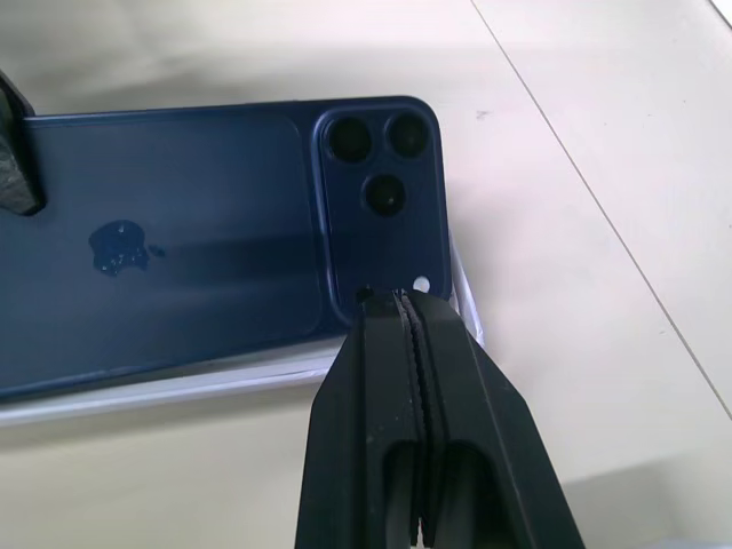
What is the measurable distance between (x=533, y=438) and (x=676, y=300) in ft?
0.70

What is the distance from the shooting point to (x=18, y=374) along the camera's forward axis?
10.5 centimetres

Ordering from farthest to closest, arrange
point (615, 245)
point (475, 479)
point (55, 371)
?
point (615, 245), point (55, 371), point (475, 479)

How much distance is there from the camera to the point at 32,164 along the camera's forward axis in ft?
0.34

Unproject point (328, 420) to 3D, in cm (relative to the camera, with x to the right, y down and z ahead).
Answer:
(-0.4, 2.1, 6.3)

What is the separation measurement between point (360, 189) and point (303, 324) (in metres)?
0.04

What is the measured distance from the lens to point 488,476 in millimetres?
56

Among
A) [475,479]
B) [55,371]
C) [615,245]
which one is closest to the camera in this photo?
[475,479]

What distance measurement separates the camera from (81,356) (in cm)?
10.6

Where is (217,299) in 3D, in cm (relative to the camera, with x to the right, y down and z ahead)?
(-3.5, 0.6, 11.2)

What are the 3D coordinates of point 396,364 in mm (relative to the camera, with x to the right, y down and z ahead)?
(5, 14, 68)

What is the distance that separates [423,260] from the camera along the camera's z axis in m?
0.13

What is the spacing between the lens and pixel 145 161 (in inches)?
4.31

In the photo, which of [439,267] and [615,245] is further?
[615,245]

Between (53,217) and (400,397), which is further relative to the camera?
(53,217)

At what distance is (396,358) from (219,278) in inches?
2.39

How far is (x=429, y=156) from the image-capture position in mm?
132

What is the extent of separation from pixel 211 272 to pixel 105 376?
1.37 inches

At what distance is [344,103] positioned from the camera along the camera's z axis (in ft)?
0.41

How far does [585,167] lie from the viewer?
0.25 meters

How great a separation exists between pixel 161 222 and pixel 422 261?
70mm

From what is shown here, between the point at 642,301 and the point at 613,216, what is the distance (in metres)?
0.05

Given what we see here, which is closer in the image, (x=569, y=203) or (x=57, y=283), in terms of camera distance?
(x=57, y=283)
